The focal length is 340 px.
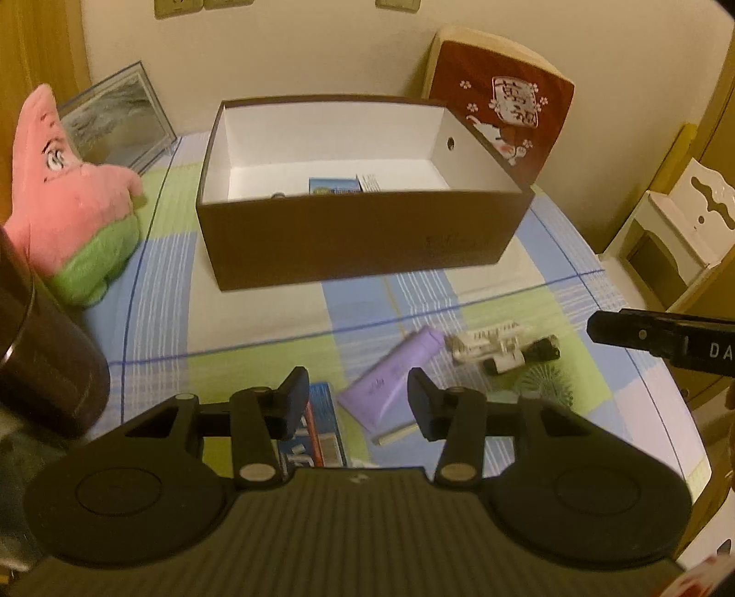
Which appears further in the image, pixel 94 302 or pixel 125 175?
pixel 125 175

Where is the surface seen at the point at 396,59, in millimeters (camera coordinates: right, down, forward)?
(72, -447, 550)

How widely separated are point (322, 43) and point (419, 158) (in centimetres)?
27.8

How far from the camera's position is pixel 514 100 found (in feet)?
1.455

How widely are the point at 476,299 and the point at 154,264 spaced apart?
0.386 meters

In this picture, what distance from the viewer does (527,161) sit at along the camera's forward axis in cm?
51.7

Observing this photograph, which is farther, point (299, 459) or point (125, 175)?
point (125, 175)

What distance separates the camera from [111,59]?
1.209ft

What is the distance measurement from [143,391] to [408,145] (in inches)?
20.02

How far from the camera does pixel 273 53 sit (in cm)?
48.3

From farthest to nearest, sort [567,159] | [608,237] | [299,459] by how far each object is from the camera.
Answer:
[608,237] > [567,159] > [299,459]

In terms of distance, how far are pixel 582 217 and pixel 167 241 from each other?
1.383 m

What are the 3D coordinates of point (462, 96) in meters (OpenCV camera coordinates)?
(0.163, -0.307, 0.460)

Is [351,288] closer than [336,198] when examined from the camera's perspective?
No

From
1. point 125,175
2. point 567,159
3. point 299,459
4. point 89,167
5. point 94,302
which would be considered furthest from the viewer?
point 567,159

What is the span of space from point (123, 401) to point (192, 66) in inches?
21.08

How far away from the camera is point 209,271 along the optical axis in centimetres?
36.3

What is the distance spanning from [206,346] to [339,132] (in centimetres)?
35.9

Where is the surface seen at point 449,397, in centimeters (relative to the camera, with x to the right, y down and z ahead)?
(2.9, 3.3, 10.2)

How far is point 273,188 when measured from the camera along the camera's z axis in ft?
1.516

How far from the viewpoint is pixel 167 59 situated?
0.420 metres

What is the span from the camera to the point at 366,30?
490 millimetres

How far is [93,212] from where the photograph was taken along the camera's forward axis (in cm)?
25.5
